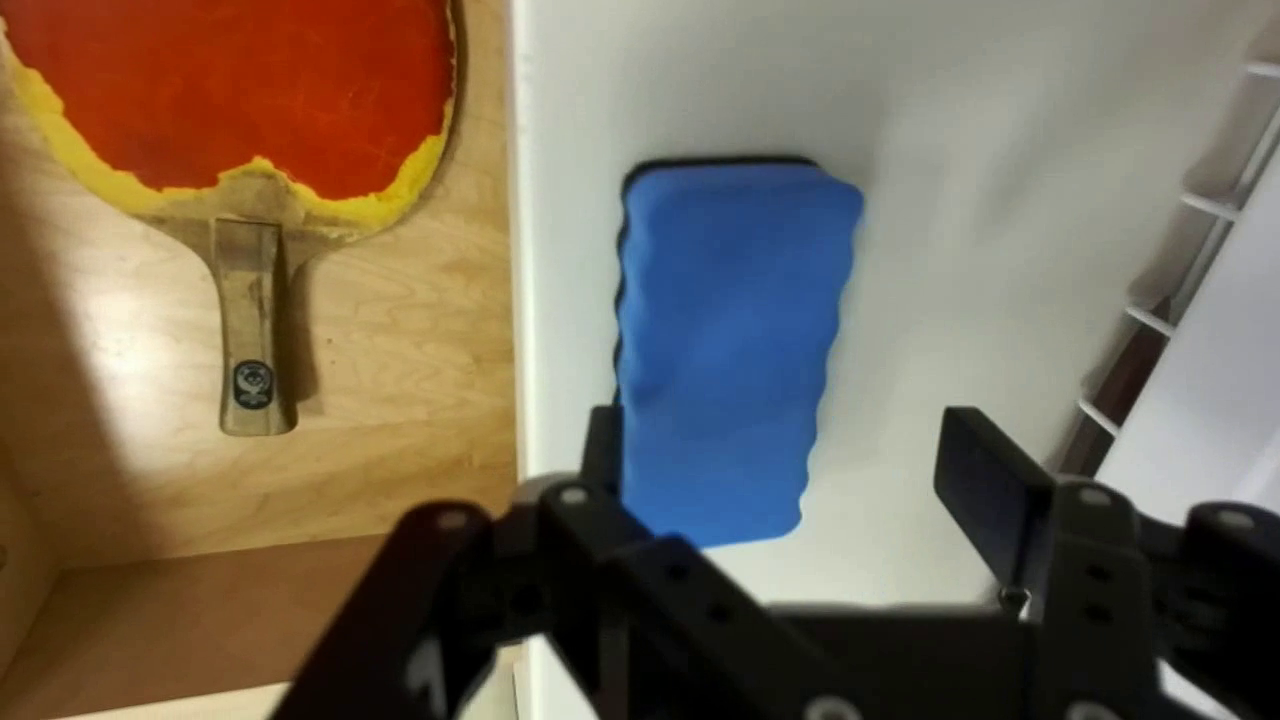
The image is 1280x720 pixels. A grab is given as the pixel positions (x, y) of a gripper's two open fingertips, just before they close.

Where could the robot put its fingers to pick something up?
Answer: [[572, 381], [853, 358]]

